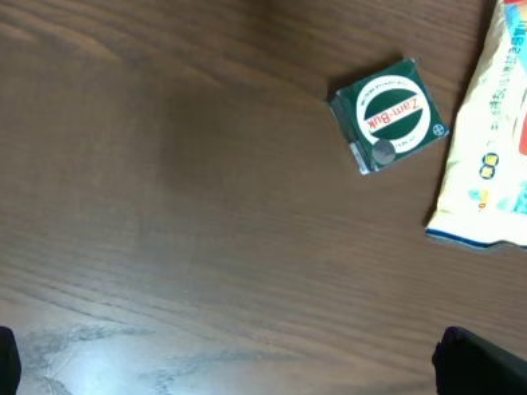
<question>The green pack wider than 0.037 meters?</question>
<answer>Yes</answer>
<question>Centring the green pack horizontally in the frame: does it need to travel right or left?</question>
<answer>left</answer>
